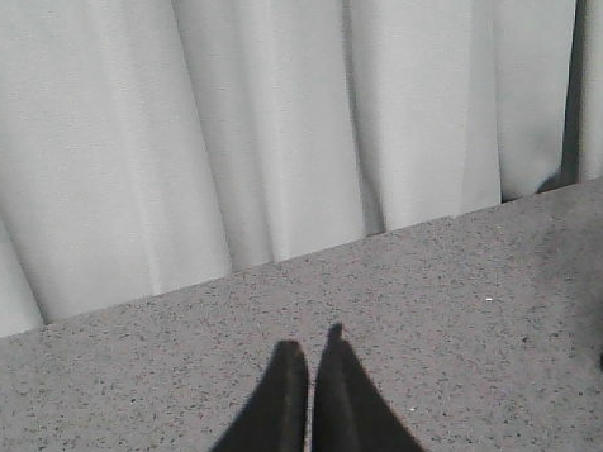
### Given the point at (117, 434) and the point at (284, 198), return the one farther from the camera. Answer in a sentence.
It would be the point at (284, 198).

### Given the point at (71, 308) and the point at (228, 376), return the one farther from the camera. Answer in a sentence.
It would be the point at (71, 308).

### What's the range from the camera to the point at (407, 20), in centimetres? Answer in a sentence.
Its depth is about 50.1 centimetres.

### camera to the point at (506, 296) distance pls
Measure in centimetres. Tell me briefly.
50.4 centimetres or so.

